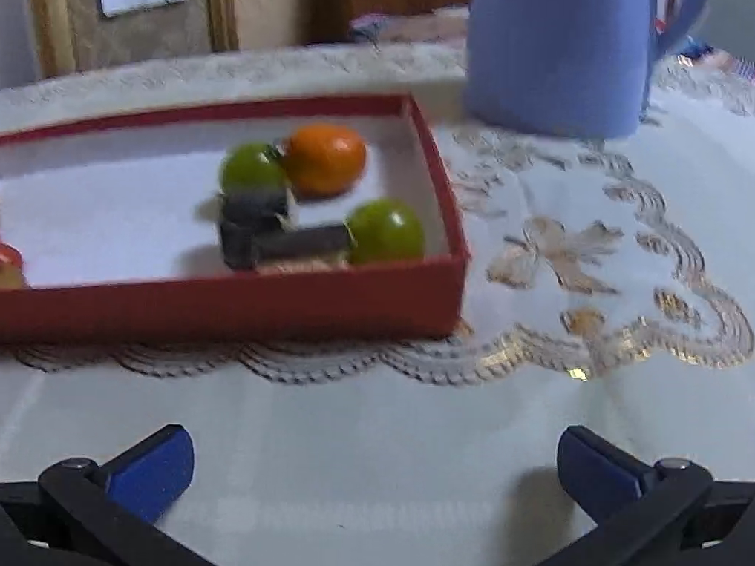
[request] which of the red-rimmed white tray and the green tomato at (252,165) does the camera see from farther away
[a] the green tomato [b] the red-rimmed white tray
[reply] [b] the red-rimmed white tray
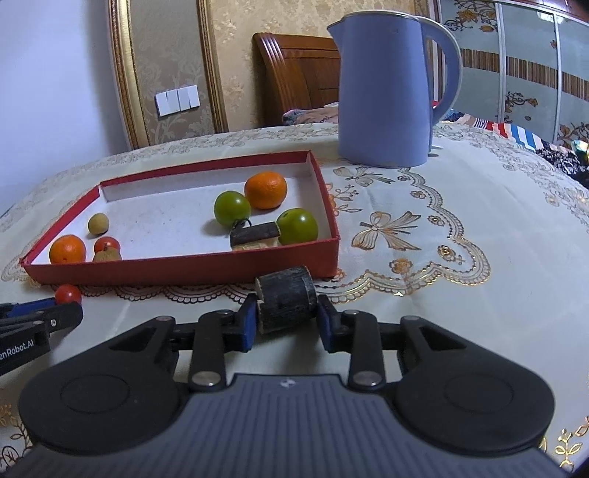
[request] which of the red cherry tomato at (105,241) and the blue electric kettle does the camera see from farther away
[a] the red cherry tomato [b] the blue electric kettle
[reply] [b] the blue electric kettle
